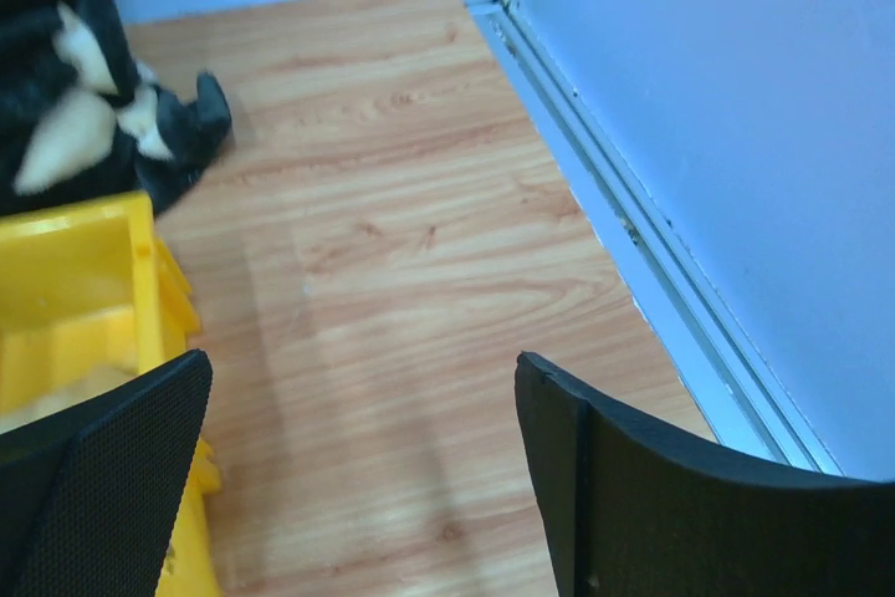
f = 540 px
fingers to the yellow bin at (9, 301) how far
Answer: approximately 228 millimeters
